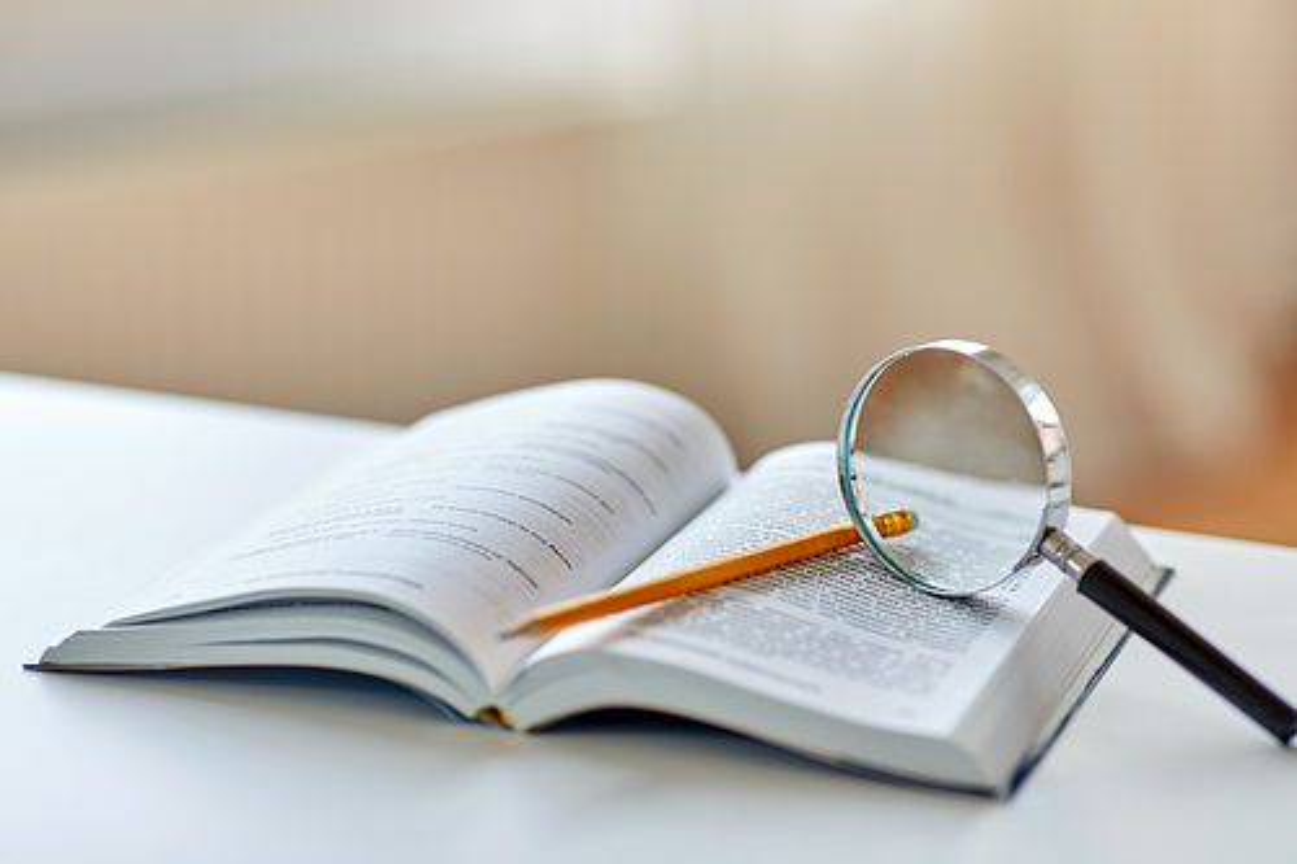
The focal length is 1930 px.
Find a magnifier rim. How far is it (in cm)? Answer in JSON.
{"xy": [1041, 432], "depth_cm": 62.0}
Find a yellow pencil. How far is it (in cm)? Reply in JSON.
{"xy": [704, 574], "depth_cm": 63.5}
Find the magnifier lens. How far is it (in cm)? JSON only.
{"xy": [953, 465], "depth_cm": 65.7}
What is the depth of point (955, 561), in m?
0.653
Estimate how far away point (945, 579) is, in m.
0.654
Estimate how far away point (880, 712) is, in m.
0.569
